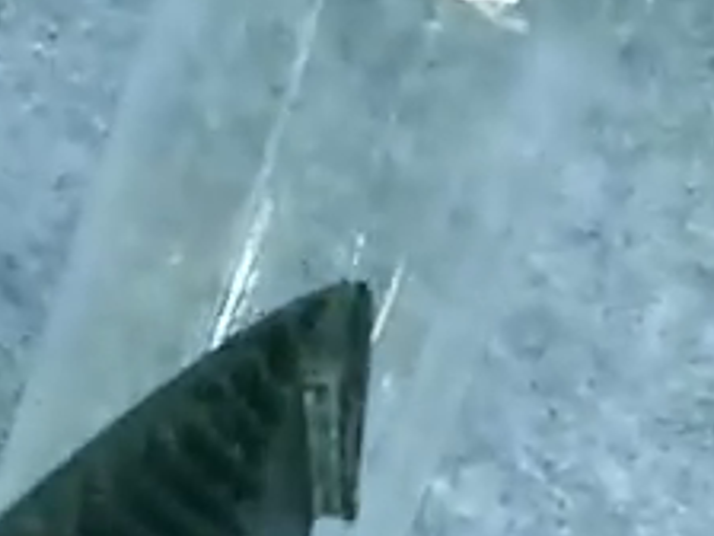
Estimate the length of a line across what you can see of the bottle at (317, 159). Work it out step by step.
Physical span: about 4.2 cm
Edges: (126, 96), (480, 214)
Span in pixels = sqrt((480 - 126)^2 + (214 - 96)^2) = 373 px
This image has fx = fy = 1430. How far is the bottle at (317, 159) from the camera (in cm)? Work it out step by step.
Depth = focal length * physical span / span in pixels = 1430 * 4.2 / 373 = 16.1 cm
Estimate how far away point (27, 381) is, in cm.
16.9
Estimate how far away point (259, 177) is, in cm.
16.2
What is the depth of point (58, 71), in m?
0.161
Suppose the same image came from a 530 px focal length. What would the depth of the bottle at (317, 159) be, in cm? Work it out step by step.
Depth = focal length * physical span / span in pixels = 530 * 4.2 / 373 = 6.0 cm
